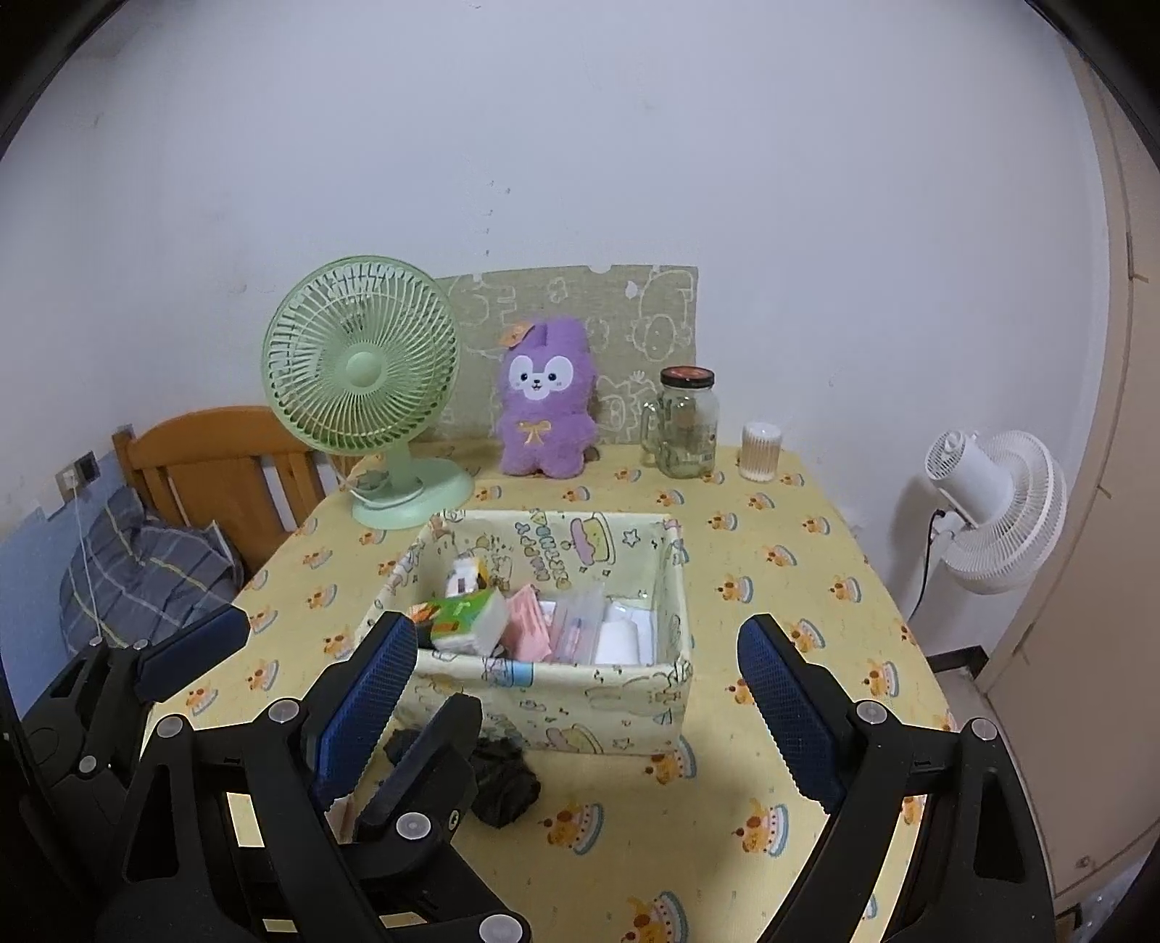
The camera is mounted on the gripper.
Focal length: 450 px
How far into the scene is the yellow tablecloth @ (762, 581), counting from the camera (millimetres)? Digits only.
406
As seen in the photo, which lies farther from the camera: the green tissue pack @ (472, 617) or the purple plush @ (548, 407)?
purple plush
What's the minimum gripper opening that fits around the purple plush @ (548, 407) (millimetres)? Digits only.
130
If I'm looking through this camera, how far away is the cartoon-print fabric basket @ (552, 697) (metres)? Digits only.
0.230
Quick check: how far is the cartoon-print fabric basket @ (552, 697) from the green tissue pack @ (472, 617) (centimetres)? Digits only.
6.4
